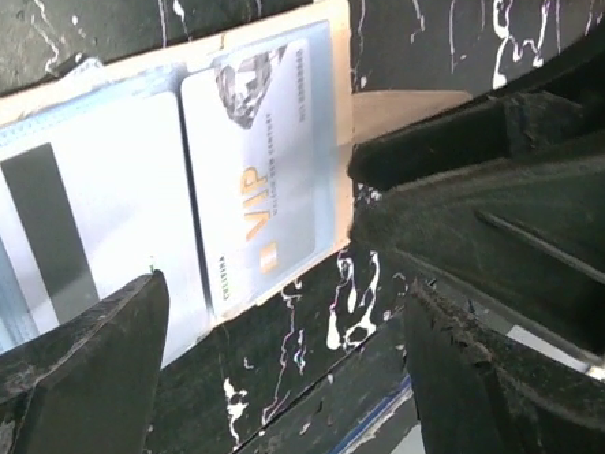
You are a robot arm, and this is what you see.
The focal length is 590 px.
If you measured from the camera, would the point at x=44, y=54 or the point at x=582, y=384 be closer?
point at x=582, y=384

Which object lies further away from the lens, the point at x=395, y=360 or the point at x=309, y=410?
point at x=395, y=360

How far off is the point at x=58, y=317 from whoever took this picture (inches)? Number only.
6.3

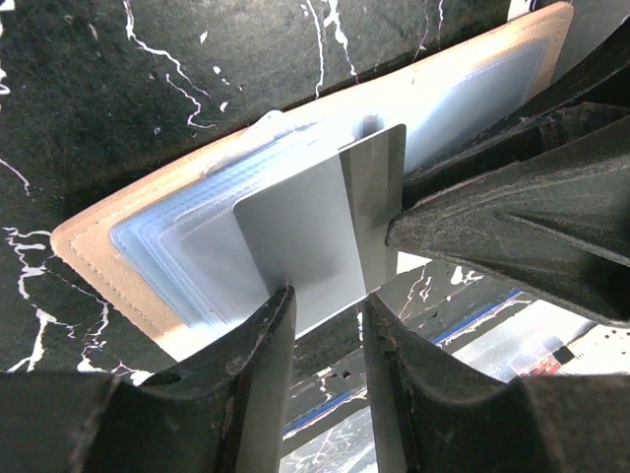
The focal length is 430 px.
If you measured from the camera, would the point at x=207, y=196 or the point at x=159, y=48 be closer?
point at x=159, y=48

Which object lies further away from the lens, the point at x=110, y=113 or the point at x=529, y=69?
point at x=529, y=69

How far off is the point at x=408, y=25 from whoever took this picture (inches)? Number only.
4.3

